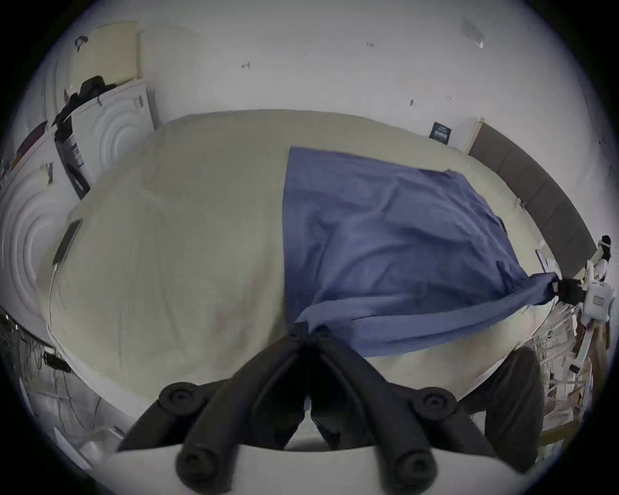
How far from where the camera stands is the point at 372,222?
0.883 feet

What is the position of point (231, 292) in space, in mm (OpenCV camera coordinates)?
(-88, 50, 192)

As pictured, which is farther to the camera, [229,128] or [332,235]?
[229,128]

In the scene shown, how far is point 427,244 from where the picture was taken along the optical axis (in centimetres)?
26.1

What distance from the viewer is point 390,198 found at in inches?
12.37

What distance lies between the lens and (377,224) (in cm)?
26.8

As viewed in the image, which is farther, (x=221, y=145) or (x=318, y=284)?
(x=221, y=145)

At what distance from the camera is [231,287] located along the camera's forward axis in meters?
0.20

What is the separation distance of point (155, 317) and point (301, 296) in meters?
0.18

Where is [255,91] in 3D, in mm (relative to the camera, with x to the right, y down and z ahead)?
(-302, -875, 745)

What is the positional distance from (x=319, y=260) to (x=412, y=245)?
0.15 meters

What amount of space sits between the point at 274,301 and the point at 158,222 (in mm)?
243

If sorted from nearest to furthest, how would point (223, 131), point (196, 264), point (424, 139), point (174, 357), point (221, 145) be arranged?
point (174, 357) → point (196, 264) → point (221, 145) → point (223, 131) → point (424, 139)

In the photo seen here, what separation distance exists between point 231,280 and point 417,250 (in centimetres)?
26.6

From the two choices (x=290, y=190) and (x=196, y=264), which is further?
(x=290, y=190)

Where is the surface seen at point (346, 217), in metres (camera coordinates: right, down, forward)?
(0.054, -0.045, 0.266)

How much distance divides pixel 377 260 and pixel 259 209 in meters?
0.19

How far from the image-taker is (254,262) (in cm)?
21.8

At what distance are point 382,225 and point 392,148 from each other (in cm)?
44.6

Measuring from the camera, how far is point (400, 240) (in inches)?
10.12

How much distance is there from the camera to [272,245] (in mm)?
235

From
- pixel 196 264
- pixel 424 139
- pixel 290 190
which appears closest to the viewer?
pixel 196 264

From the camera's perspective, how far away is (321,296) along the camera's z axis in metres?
0.20
